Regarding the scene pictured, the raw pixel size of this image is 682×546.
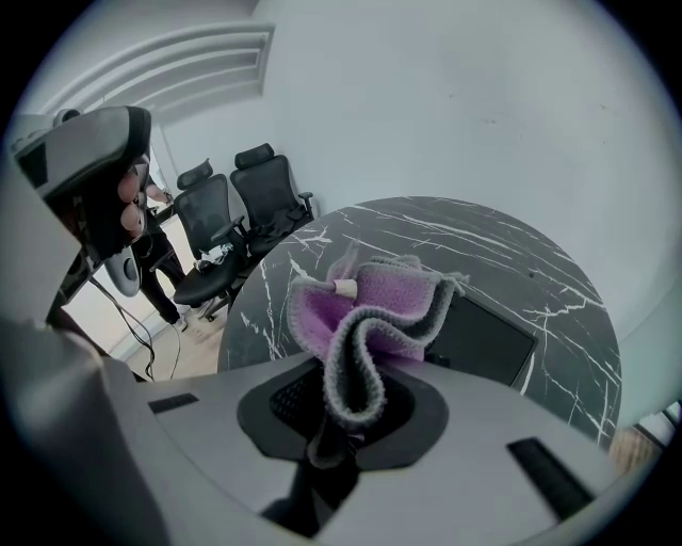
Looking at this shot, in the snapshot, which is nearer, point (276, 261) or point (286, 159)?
point (276, 261)

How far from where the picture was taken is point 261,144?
1.16 meters

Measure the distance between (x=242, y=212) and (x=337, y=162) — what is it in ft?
3.19

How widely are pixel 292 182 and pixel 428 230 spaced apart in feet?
4.65

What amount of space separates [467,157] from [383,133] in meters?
0.36

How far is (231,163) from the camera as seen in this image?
3.583 ft

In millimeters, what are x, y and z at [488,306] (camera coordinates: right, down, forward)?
(204, 50, 182)

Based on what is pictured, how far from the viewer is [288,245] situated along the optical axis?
15.45 inches

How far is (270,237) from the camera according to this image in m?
1.07

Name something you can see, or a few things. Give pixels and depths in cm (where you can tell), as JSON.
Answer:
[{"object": "black marble round table", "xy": [522, 257]}, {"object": "black desk phone", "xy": [485, 340], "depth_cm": 15.3}]

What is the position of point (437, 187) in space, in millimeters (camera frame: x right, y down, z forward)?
(349, -319, 520)

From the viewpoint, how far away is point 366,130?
23.53 inches

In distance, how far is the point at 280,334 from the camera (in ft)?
0.69

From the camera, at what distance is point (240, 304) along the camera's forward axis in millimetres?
264

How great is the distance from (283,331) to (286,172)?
4.823ft

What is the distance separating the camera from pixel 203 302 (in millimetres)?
782

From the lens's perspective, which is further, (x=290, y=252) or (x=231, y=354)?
(x=290, y=252)

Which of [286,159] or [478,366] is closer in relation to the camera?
[478,366]
